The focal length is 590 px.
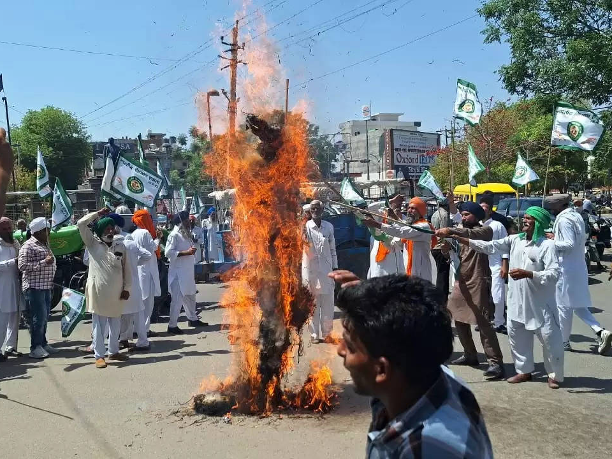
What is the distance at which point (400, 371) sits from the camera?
182cm

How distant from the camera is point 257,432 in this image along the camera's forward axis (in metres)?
5.09

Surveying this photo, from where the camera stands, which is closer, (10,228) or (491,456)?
(491,456)

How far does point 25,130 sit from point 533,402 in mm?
59669

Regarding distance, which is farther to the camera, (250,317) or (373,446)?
(250,317)

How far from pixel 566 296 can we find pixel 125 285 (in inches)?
227

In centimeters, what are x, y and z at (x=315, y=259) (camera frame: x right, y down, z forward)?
(15, 47, 907)

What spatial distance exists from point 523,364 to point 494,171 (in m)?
33.5

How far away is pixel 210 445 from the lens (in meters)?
4.86

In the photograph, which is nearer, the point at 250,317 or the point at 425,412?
the point at 425,412

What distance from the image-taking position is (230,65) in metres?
6.05

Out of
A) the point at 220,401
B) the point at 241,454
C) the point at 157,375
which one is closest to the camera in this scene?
the point at 241,454

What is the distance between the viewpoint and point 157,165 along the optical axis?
18148mm

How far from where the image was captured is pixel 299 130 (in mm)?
5582

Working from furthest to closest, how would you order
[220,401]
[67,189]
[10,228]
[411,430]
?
[67,189], [10,228], [220,401], [411,430]

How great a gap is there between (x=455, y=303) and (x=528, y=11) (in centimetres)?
1611

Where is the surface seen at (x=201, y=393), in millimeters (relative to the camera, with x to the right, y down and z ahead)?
(-1079, 1681, 6011)

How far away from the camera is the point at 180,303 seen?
9998 mm

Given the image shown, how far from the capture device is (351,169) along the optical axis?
2946 inches

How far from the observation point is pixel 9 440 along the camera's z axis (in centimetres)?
515

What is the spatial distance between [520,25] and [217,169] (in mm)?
17065

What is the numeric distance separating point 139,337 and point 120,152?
460 cm

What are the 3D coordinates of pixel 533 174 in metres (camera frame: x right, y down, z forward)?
(5.73, -1.39, 14.84)
